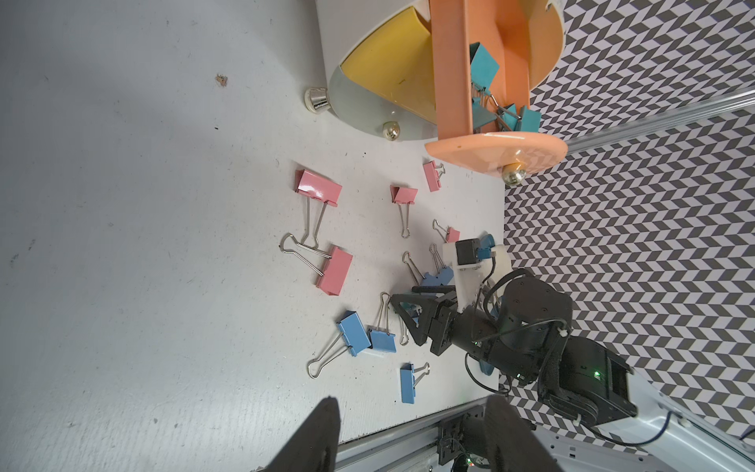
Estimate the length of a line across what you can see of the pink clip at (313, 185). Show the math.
Real size: about 5.3 cm
Opposite edges: (297, 179), (339, 195)
Size in the image = sqrt((339 - 297)^2 + (195 - 179)^2) = 45 px
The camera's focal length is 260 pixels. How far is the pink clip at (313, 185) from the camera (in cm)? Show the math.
Depth = focal length * real size / size in the image = 260 * 5.3 / 45 = 30.6 cm
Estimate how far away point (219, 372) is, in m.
0.237
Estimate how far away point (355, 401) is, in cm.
35.5
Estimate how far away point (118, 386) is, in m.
0.188
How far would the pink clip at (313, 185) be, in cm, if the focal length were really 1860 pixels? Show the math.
Depth = focal length * real size / size in the image = 1860 * 5.3 / 45 = 219.1 cm
